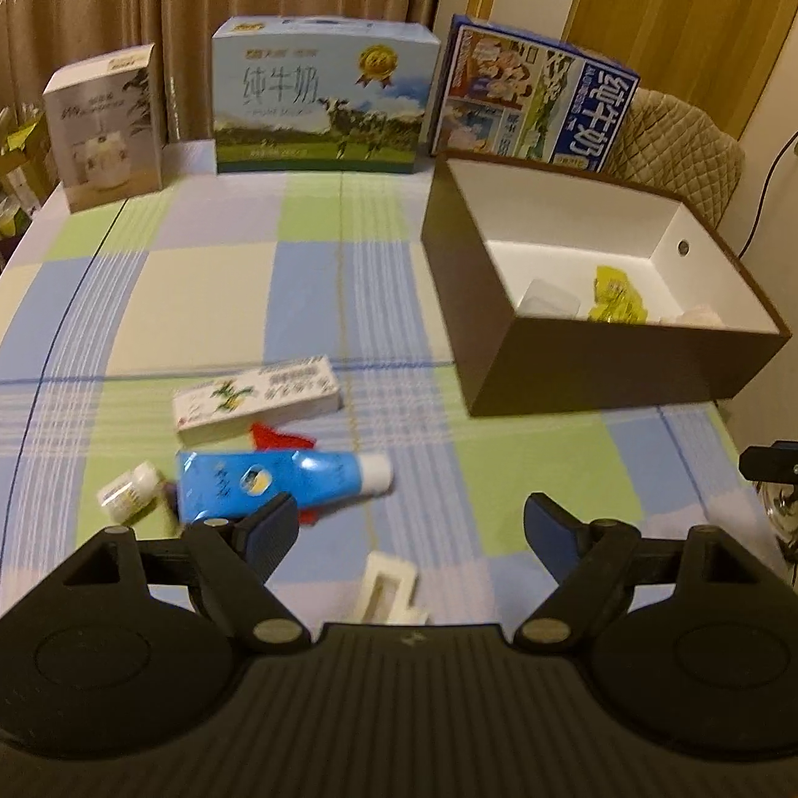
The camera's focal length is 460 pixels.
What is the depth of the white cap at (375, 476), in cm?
32.5
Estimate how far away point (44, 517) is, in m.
0.250
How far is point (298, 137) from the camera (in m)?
0.514
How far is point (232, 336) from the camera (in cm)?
38.1
